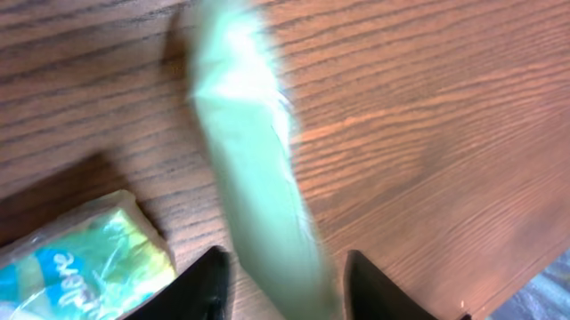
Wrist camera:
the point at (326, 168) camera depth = 0.204 meters
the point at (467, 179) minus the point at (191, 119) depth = 0.154 meters
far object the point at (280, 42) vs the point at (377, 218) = the point at (377, 218)
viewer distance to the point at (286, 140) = 0.181 meters
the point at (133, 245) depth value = 0.125 meters
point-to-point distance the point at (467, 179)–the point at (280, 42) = 0.256 meters
